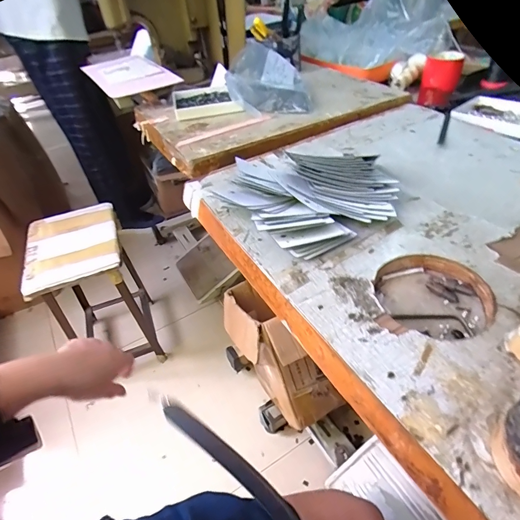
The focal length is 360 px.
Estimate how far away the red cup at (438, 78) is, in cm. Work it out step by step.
Opposite edges: (447, 51), (434, 107)
True span ≈ 14.5 cm
Span in pixels = sqrt((447 - 434)^2 + (107 - 51)^2) = 57 px
Distance from the camera = focal length * true span / span in pixels = 360 * 14.5 / 57 = 91.6 cm
